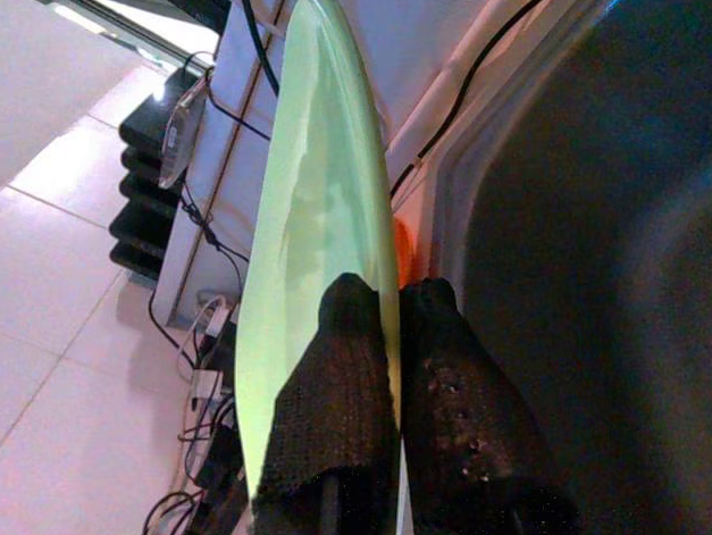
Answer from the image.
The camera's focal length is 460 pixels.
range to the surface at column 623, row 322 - 345 mm.
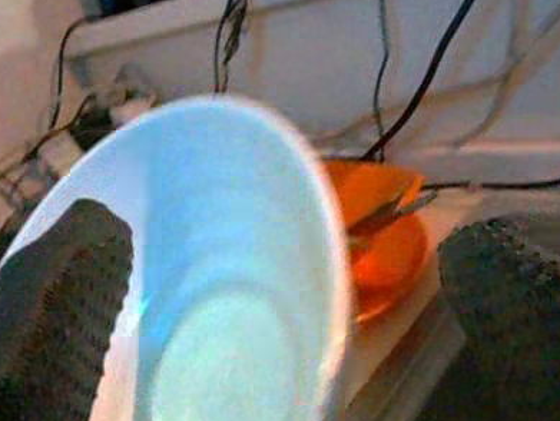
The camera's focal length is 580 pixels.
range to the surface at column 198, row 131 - 202 mm.
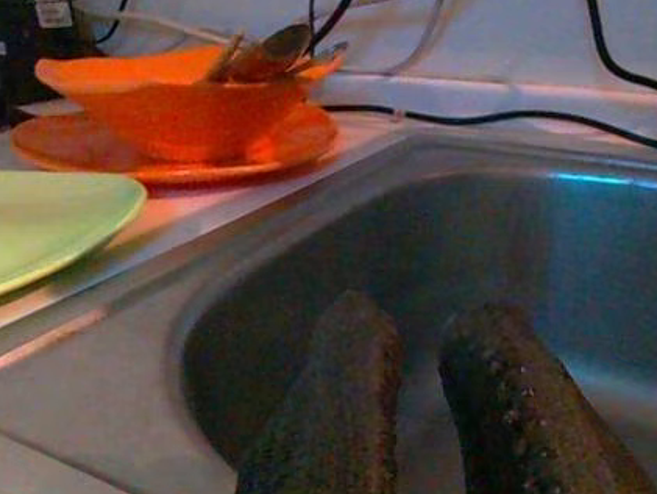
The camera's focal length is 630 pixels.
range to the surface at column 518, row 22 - 496 mm.
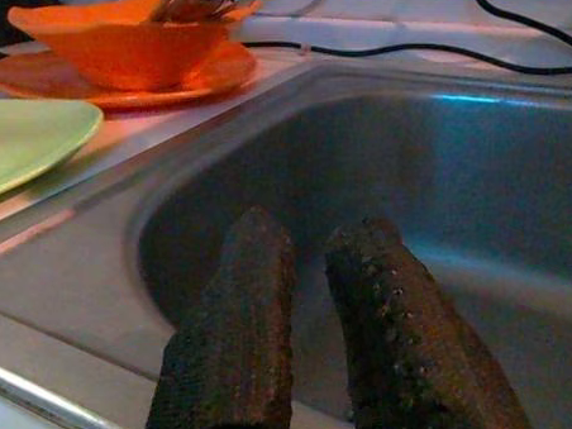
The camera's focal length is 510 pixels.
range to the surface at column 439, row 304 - 71 mm.
